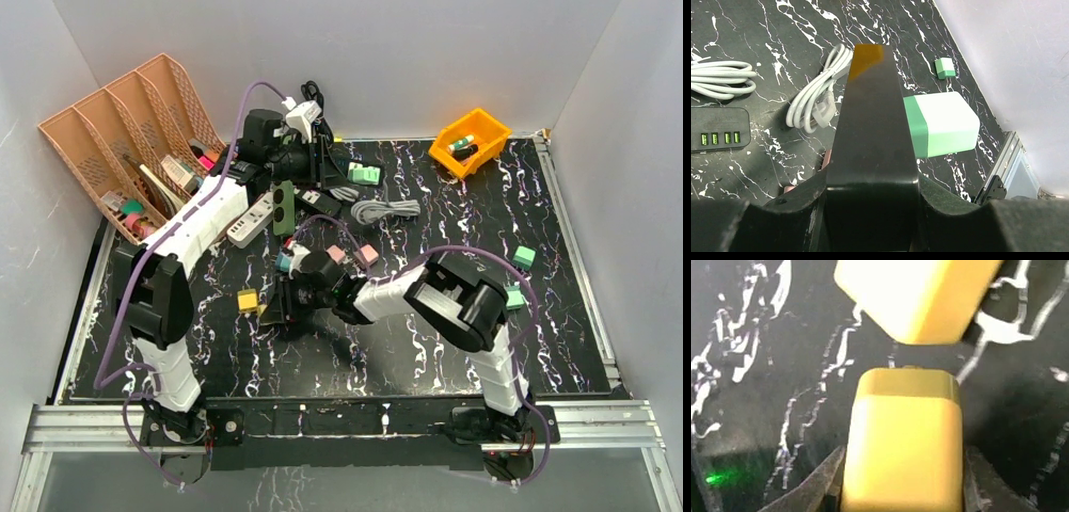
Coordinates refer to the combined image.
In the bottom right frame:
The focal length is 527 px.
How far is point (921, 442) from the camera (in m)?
0.121
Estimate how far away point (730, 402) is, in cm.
27.5
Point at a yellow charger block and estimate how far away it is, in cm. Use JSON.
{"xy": [902, 480], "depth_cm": 11.5}
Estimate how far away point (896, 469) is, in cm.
11.7
